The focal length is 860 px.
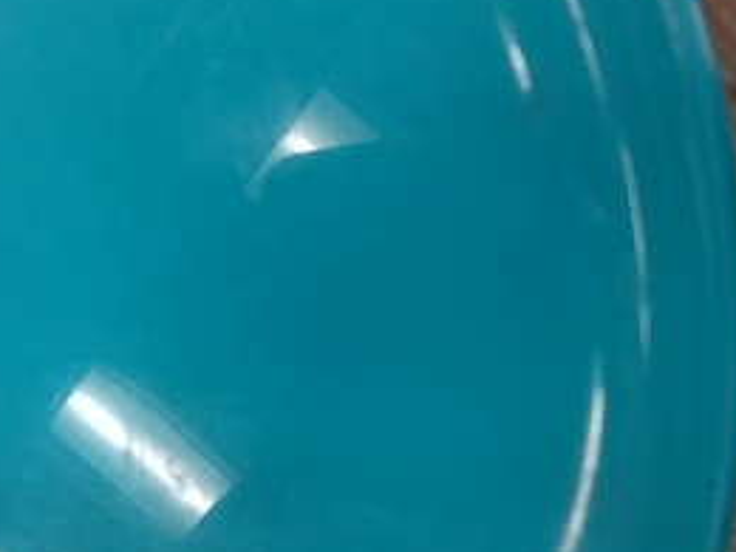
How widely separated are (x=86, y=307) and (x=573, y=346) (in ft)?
0.167

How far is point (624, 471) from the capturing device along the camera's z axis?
7.0 cm

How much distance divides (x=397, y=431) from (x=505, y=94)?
0.032 m

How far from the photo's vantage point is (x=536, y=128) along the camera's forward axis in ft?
0.222

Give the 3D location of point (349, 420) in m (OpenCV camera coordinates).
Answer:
(-0.002, 0.014, 0.082)

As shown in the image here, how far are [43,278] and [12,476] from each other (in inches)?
1.01

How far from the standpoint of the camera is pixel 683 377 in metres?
0.065

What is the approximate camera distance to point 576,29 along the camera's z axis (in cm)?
6.4

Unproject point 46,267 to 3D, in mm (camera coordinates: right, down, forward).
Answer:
(-34, -1, 92)

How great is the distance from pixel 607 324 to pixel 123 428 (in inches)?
2.09

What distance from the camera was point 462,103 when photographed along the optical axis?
7.0 cm

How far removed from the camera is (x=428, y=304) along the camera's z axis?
75mm

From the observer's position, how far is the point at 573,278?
0.225ft

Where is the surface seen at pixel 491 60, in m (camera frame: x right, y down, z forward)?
(0.010, -0.017, 0.068)

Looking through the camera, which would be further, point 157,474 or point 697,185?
point 157,474

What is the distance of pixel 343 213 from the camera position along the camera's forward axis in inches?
3.02

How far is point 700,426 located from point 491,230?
0.072 ft

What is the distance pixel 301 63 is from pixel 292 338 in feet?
0.083

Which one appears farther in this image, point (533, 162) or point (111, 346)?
point (111, 346)

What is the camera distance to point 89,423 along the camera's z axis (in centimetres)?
9.5
